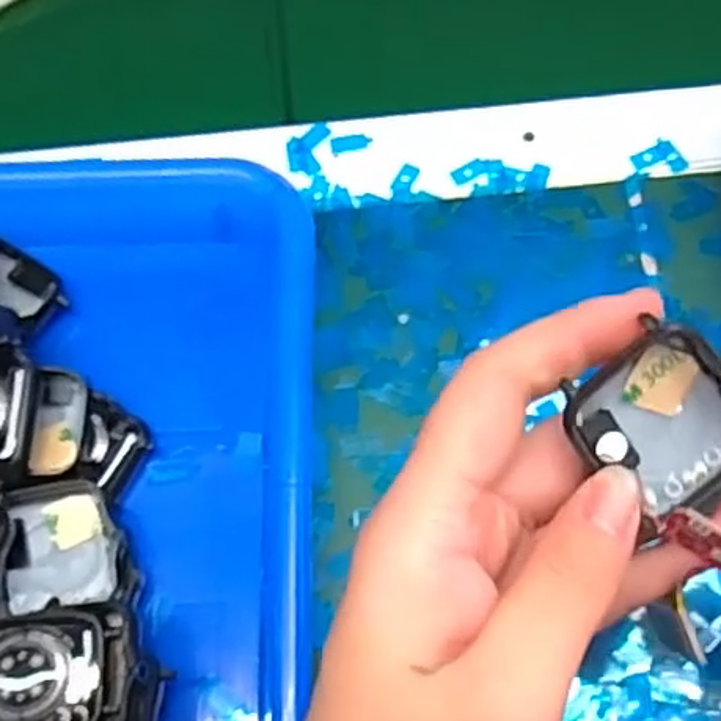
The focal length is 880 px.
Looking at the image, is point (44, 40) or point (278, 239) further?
point (44, 40)

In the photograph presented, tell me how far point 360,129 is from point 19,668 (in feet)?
0.776

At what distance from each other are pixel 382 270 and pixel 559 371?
16.2 centimetres

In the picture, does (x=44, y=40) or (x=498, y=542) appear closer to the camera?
(x=498, y=542)

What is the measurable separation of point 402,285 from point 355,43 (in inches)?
10.75

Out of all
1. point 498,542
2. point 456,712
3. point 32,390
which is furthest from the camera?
point 32,390

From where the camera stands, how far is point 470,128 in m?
0.371

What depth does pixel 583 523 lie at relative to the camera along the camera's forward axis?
184 mm

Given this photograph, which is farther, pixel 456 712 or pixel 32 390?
pixel 32 390

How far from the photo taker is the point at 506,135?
0.367 m

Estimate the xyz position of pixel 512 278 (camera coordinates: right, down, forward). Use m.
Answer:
(0.060, -0.030, 0.340)

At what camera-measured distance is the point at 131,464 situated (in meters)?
0.316

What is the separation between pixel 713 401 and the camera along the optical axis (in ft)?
0.650

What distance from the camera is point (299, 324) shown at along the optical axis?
0.313 m

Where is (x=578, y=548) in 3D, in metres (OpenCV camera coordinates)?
(0.047, 0.040, 0.180)

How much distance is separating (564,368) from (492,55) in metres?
0.423

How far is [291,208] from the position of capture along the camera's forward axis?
32.9 cm

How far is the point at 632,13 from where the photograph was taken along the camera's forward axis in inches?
21.06

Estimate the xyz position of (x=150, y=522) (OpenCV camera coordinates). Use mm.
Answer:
(-70, 57, 313)

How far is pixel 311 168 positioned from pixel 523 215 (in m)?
0.086

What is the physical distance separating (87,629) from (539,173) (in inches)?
9.22

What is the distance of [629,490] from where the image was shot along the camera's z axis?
188 mm

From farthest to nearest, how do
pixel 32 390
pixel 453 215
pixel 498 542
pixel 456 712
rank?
pixel 453 215 > pixel 32 390 > pixel 498 542 > pixel 456 712
